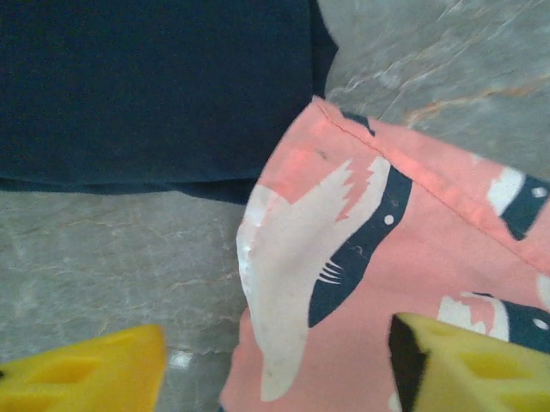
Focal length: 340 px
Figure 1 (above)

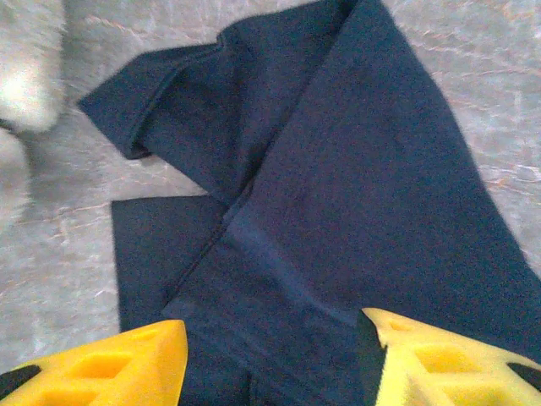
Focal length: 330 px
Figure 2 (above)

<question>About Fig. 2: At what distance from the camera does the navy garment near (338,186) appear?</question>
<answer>Close to 21.0 cm.</answer>
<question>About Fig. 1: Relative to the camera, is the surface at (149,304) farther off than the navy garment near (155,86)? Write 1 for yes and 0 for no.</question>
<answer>1</answer>
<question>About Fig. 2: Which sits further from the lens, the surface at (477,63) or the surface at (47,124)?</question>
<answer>The surface at (477,63) is deeper.</answer>
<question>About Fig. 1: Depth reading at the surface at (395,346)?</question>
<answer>Roughly 8.9 cm from the viewpoint.</answer>
